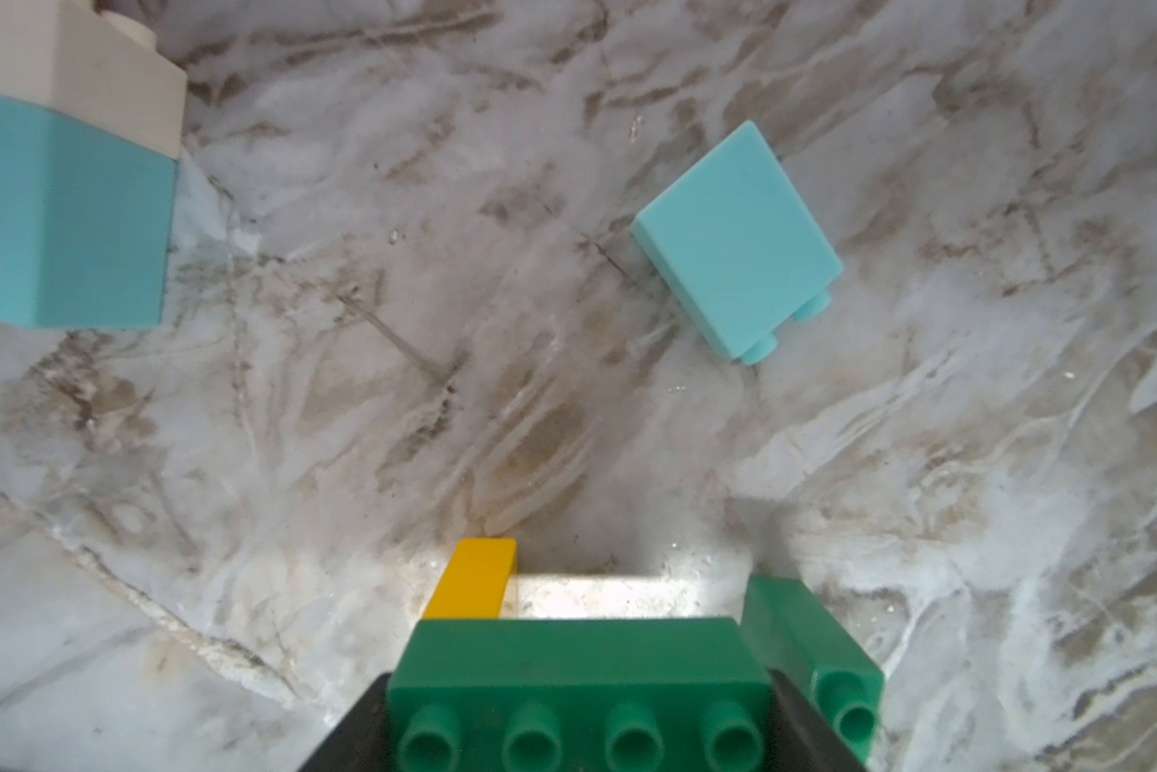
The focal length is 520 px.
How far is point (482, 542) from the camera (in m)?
0.136
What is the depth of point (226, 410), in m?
0.133
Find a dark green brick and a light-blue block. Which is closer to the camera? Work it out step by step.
Dark green brick: at (580, 736), depth ~ 7.8 cm
Light-blue block: at (732, 239), depth ~ 11.5 cm
Comparison: 7.8 < 11.5
Answer: dark green brick
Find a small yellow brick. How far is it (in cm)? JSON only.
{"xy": [482, 564], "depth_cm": 12.4}
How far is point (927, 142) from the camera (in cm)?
12.8
